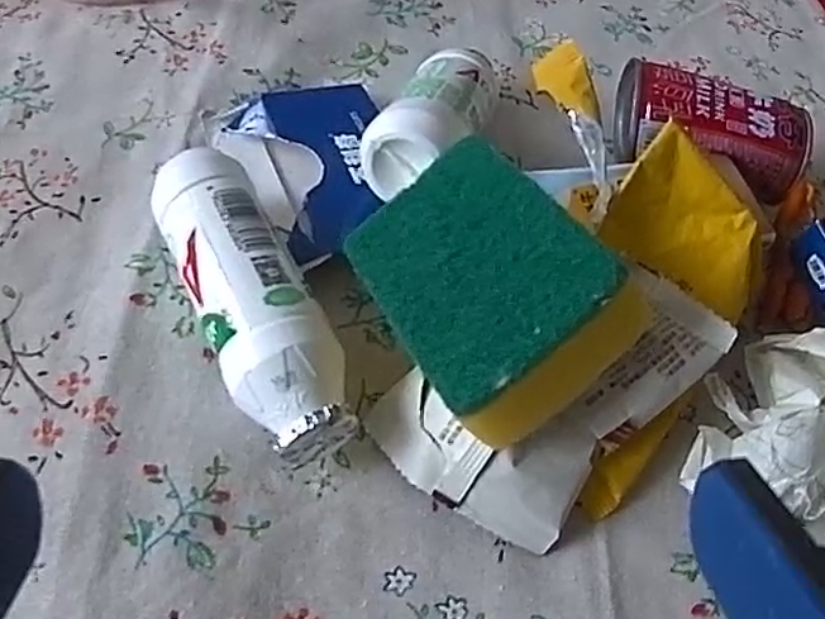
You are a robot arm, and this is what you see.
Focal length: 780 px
If you number the objects in this photo along a horizontal line so that the green sponge gets a larger number than the white bottle at (275, 347), do you start counting from the right or left? -> left
In a mirrored, selfie-style preview of this shot, which way from the white bottle at (275, 347) is the green sponge: left or right? -> left
